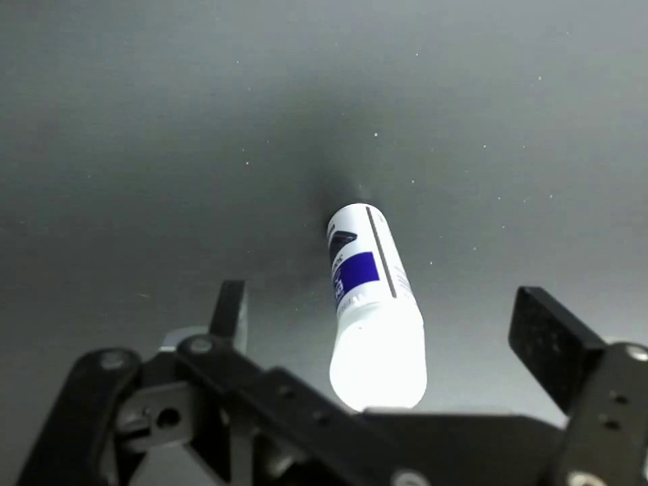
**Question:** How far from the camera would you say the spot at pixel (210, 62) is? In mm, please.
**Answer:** 419 millimeters

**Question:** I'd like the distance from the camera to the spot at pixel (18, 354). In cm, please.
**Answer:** 55.7 centimeters

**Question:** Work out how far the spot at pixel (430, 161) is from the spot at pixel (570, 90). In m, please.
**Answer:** 0.131 meters

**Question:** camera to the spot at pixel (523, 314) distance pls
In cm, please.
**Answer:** 15.8 centimeters

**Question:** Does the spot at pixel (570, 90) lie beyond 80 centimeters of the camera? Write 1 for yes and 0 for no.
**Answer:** 0

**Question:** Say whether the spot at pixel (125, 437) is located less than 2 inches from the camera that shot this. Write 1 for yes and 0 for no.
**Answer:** 0

